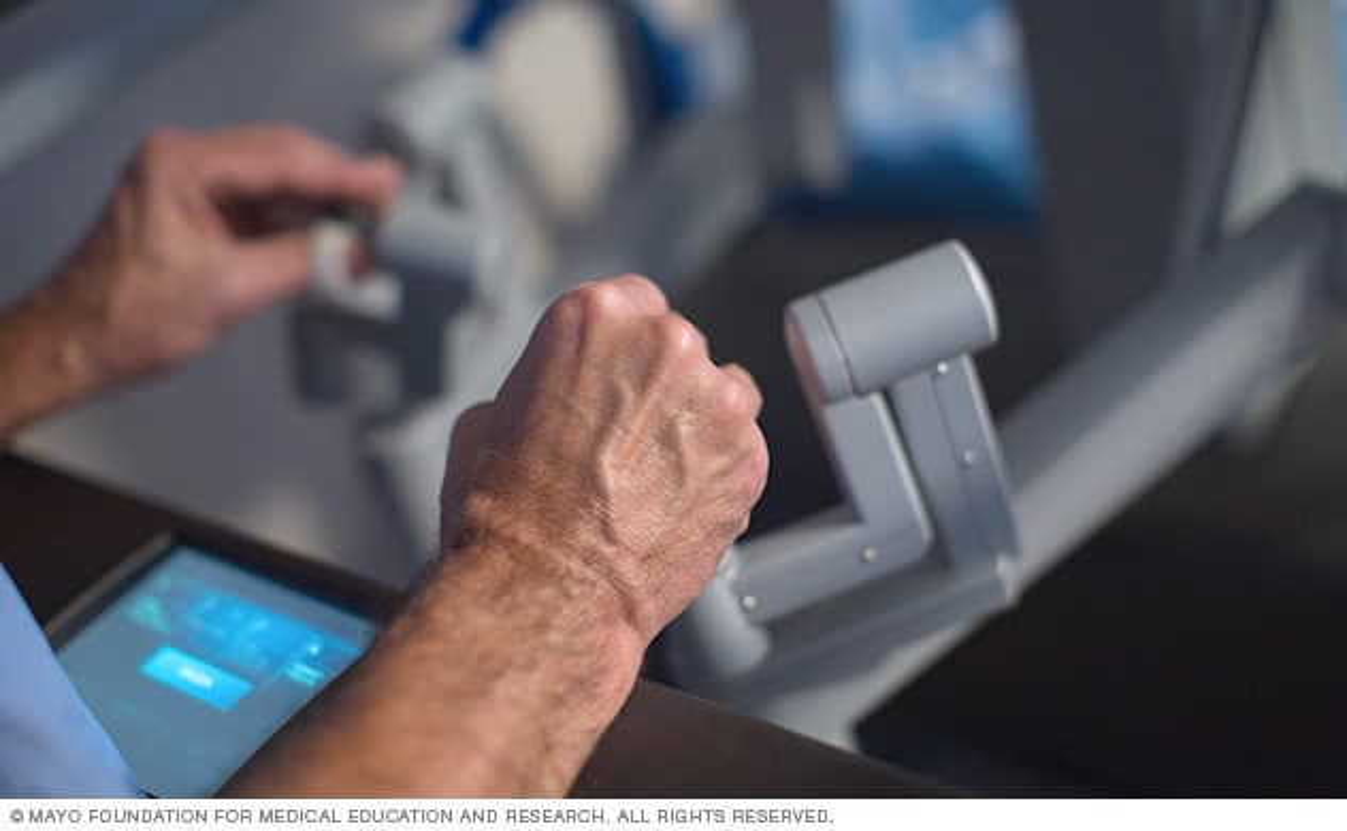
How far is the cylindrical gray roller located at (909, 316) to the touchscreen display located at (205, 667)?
0.248 metres
